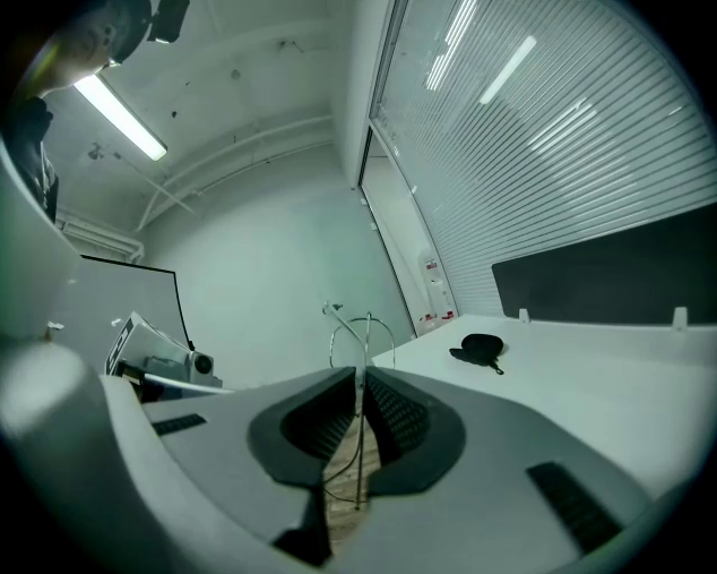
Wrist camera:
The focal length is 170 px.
[request] Which is nearer to us in this shot, point <456, 170> or point <234, 274>?
[reply] Point <456, 170>
[request] Say the depth of point <346, 217>.
[reply] 1.87 m
[request] which one closer to camera, point <469, 216> or point <276, 318>?
[reply] Point <469, 216>
[request] What depth does the camera see point <291, 337> at?
[reply] 1.74 m
[request] Give me the direct distance from point <469, 216> to point <276, 318>.
[reply] 1.90 m
[request] What's the z-distance of point <491, 162> from the camera?
[reply] 0.43 m
[request] what's the real distance point <346, 217> to point <234, 274>
[reply] 1.48 m
